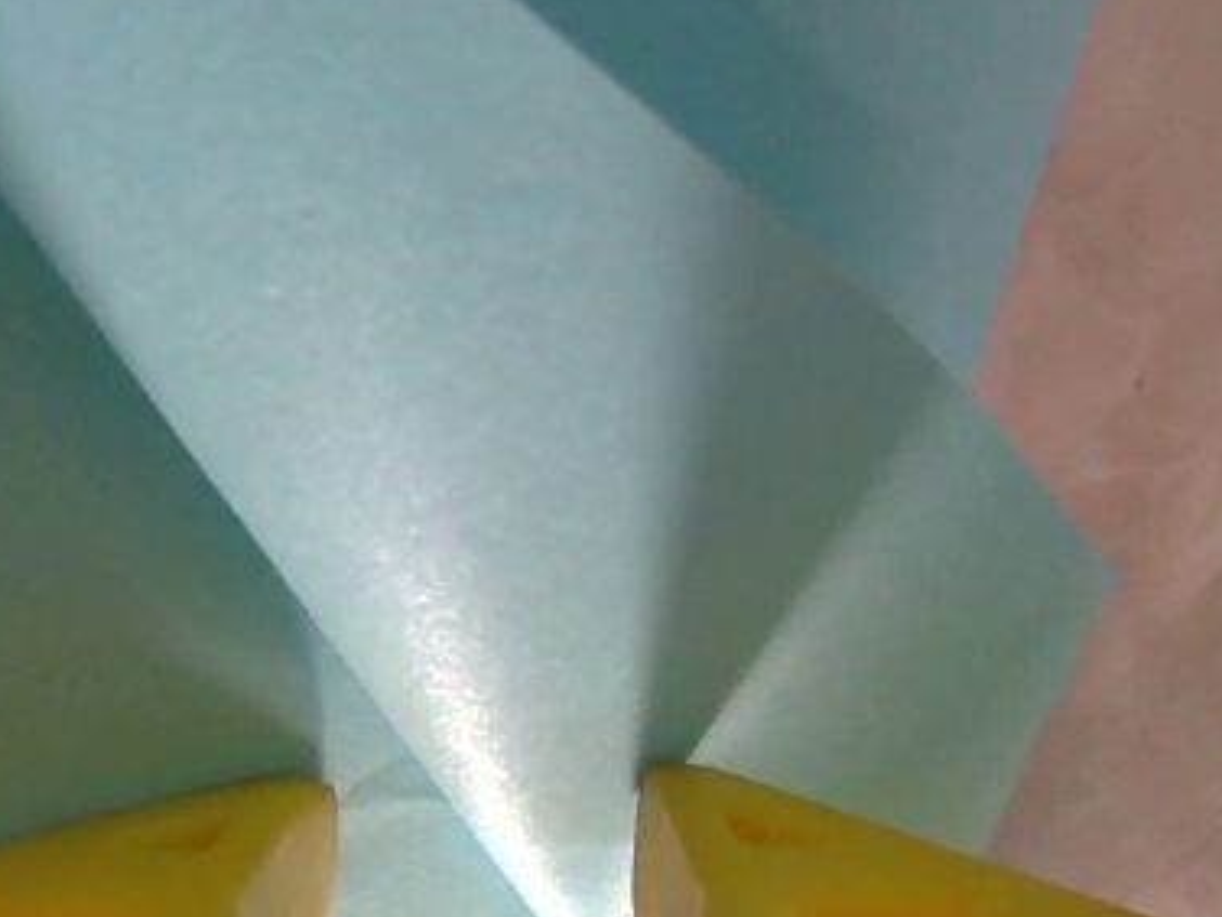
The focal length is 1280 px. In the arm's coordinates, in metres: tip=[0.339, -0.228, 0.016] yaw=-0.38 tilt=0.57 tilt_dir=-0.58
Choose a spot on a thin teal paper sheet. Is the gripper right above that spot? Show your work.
Thin teal paper sheet: at (388, 427)
Where the gripper would land: (438, 783)
Gap right in the image: about -0.003 m
Gap up in the image: about 0.034 m
Image right, in the arm's axes = (cos(yaw), sin(yaw)) = (cos(-0.38), sin(-0.38)) = (0.929, -0.371)
Image up, in the arm's axes = (-sin(yaw), cos(yaw)) = (0.371, 0.929)
Move = gap right * image right + gap up * image up = -0.003 * (0.929, -0.371) + 0.034 * (0.371, 0.929) = (0.010, 0.033) m
Goal = tip + move = (0.339, -0.228) + (0.010, 0.033) = (0.349, -0.195) m
Distance to move = sqrt(0.010^2 + 0.033^2) = 0.034 m
Lined up (within 0.02 m)? 0.034 >= 0.02, so no
